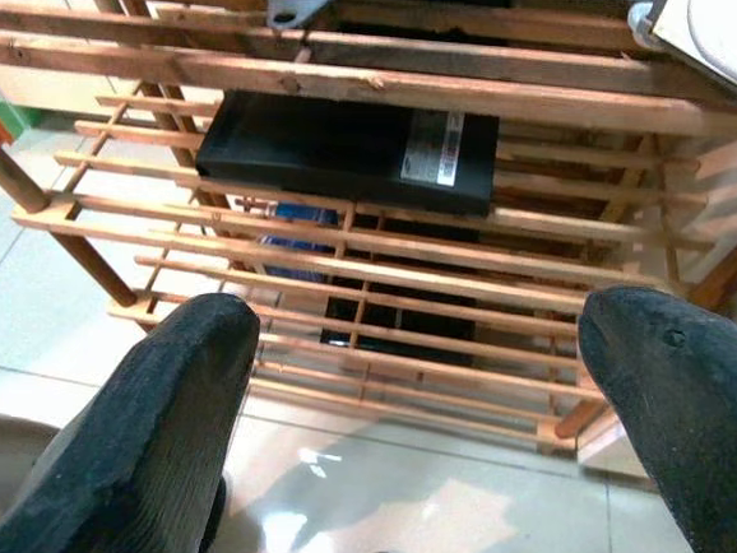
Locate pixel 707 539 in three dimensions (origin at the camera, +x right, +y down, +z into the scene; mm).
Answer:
(47, 36, 70)

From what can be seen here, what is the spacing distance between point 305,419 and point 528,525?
0.366 metres

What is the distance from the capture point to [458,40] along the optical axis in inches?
11.99

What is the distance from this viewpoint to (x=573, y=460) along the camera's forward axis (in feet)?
2.519

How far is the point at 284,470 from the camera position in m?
0.796

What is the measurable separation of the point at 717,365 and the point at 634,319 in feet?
0.057

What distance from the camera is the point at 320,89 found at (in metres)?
0.279

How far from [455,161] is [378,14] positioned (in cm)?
13.4

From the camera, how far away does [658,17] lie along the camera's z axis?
0.225m

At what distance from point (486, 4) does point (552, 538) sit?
2.335 ft

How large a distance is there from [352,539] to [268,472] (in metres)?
0.161

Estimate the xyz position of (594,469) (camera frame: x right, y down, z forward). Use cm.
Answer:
(33.7, 28.7, 75.9)

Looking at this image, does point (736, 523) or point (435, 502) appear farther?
point (435, 502)

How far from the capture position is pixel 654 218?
444mm

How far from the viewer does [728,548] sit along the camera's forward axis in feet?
0.219

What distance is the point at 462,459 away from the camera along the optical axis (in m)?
0.784

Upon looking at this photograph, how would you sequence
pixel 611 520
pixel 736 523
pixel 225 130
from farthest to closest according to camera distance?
pixel 611 520 > pixel 225 130 > pixel 736 523

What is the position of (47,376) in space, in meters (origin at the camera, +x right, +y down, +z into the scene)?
(-0.525, 0.164, 0.853)

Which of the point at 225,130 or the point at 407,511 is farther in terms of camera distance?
the point at 407,511

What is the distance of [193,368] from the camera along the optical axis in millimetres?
73

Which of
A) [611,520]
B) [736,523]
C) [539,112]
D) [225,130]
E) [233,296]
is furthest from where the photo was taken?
[611,520]

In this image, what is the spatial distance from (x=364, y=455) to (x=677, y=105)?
683mm

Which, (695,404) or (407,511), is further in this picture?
(407,511)
